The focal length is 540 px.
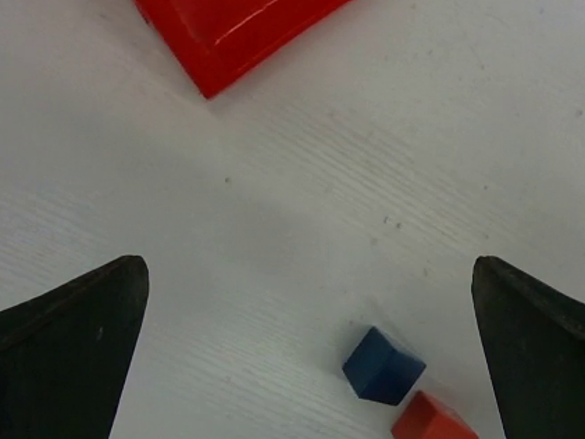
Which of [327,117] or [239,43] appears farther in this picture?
[327,117]

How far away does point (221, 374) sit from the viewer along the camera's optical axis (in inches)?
11.43

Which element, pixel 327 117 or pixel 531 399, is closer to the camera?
pixel 531 399

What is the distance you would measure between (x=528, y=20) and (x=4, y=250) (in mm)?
299

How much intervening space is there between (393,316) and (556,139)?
0.450 feet

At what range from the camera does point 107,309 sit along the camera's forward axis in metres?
0.129

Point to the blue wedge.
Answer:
[382, 364]

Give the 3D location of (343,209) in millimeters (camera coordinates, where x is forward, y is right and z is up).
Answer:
(288, 28, 6)

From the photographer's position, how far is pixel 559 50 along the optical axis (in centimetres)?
29.2

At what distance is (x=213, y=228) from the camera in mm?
282

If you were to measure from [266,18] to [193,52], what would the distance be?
1.40 inches

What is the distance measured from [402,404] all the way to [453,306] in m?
0.063

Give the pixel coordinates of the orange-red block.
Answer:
(432, 435)

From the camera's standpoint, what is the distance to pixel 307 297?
291 mm

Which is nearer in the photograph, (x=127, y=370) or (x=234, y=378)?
(x=127, y=370)

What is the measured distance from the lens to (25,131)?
267 millimetres

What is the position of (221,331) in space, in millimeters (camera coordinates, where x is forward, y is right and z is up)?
(288, -36, -58)

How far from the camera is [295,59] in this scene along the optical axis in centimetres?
27.8

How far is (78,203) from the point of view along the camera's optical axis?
0.897 ft
